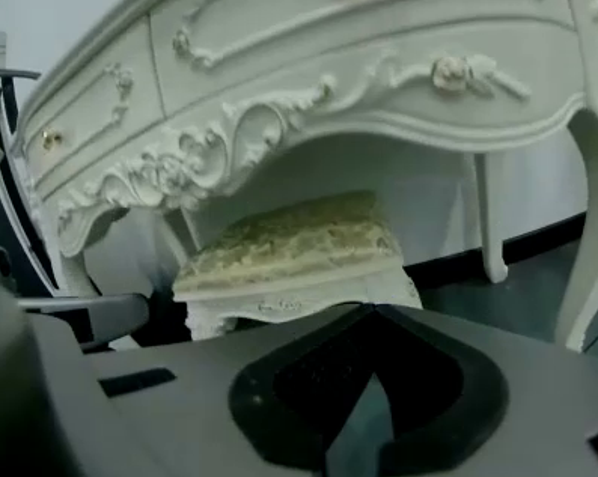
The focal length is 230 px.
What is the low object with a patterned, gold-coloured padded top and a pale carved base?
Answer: It is an upholstered stool.
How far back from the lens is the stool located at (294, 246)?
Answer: ~30.5 cm
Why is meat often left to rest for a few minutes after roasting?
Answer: Resting helps the meat keep its juices when it is cut.
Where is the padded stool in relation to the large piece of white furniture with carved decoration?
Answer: The padded stool is underneath the white carved furniture.
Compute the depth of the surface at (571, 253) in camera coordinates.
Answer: ~41.5 cm
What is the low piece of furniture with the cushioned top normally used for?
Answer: It is normally used for sitting on.
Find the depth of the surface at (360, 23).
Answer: ~10.6 cm
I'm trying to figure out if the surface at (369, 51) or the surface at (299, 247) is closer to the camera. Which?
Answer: the surface at (369, 51)
